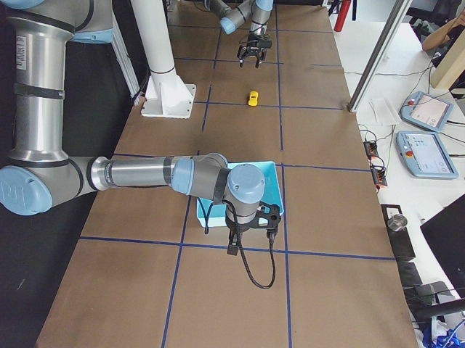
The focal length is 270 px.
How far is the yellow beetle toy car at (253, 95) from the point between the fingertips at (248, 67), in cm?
14.9
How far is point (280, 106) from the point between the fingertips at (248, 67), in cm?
26.8
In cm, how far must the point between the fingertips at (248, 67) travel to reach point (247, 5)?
27.4
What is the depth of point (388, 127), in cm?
151.5
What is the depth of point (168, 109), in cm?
142.3
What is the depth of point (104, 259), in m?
0.993
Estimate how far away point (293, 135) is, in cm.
134.5
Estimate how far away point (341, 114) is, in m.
1.429
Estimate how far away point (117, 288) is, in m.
0.936
